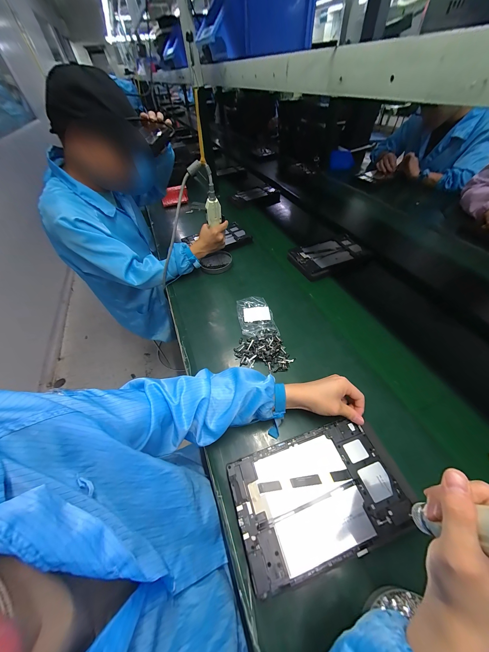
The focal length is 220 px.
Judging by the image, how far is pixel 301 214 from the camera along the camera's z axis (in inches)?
45.62

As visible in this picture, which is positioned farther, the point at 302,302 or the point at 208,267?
the point at 208,267

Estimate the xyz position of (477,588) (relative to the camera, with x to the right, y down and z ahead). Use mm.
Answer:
(162, 183, 150)

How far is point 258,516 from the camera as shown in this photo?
31.3cm

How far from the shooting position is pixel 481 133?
937mm

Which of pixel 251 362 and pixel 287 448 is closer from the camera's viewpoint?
pixel 287 448

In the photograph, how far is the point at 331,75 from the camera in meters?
0.341

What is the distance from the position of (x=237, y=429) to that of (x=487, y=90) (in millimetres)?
532

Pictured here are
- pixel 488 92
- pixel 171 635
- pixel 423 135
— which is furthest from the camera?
pixel 423 135

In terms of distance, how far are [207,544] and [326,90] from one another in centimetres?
77.7

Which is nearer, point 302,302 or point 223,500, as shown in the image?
point 223,500

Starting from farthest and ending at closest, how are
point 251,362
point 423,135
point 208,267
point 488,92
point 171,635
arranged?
point 423,135, point 208,267, point 251,362, point 171,635, point 488,92

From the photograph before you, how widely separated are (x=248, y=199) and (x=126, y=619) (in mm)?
1285

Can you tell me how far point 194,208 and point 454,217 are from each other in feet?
4.040

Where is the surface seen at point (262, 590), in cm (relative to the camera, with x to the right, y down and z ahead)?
(2.2, 32.6, 26.6)

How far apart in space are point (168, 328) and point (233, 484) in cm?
76.6

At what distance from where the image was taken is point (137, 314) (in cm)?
91.5

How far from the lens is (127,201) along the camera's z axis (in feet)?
2.535

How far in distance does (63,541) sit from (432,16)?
0.597m

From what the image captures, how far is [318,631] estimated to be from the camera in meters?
0.265

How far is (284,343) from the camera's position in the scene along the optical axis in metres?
0.538

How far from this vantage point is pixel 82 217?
0.590 metres

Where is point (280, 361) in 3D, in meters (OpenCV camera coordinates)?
(0.084, 0.083, 0.500)
